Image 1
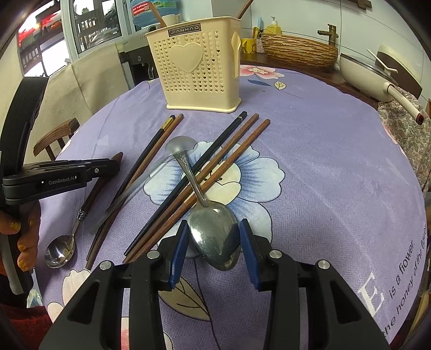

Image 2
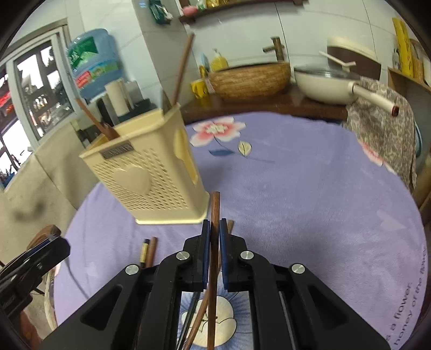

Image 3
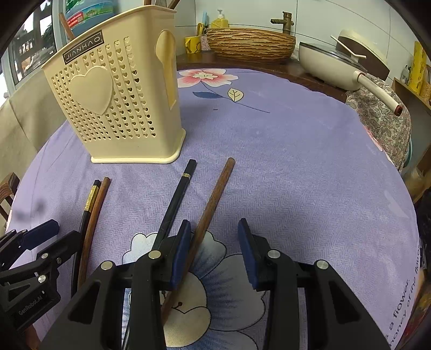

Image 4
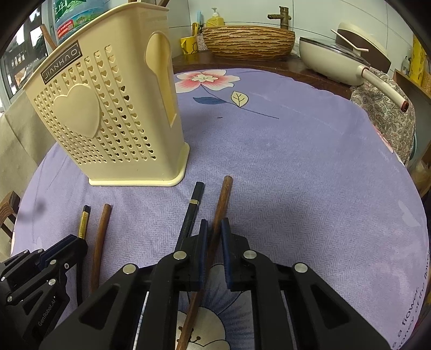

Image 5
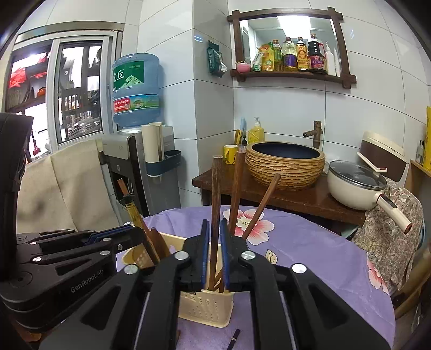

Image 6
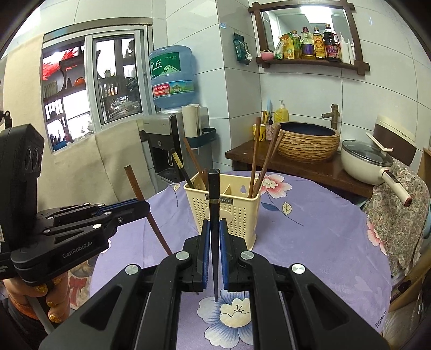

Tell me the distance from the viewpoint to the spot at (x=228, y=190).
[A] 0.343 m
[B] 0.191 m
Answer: [A] 0.343 m
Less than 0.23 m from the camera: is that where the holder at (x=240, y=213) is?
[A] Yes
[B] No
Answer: [B] No
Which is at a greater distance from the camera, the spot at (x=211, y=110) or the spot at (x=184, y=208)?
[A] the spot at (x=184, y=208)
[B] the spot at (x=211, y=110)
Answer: [B] the spot at (x=211, y=110)
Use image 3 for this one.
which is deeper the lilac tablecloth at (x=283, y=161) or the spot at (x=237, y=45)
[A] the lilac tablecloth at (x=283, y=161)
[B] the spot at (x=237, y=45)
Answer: [B] the spot at (x=237, y=45)
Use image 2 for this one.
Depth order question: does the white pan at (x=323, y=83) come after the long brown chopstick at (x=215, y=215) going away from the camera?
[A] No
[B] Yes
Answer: [B] Yes
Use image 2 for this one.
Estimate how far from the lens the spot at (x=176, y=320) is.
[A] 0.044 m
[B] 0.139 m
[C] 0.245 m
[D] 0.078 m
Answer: [A] 0.044 m
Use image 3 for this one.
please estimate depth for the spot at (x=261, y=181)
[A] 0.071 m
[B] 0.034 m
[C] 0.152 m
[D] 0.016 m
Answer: [C] 0.152 m
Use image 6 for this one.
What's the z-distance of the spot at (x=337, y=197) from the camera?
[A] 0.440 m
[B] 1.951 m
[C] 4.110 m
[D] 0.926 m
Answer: [A] 0.440 m
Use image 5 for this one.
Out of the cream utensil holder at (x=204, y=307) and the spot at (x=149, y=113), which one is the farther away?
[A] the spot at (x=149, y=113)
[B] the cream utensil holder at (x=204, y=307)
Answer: [A] the spot at (x=149, y=113)
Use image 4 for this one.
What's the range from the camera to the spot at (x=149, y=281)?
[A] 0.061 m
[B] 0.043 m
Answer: [A] 0.061 m
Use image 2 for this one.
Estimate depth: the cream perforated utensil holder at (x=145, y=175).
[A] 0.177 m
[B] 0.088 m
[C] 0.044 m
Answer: [A] 0.177 m
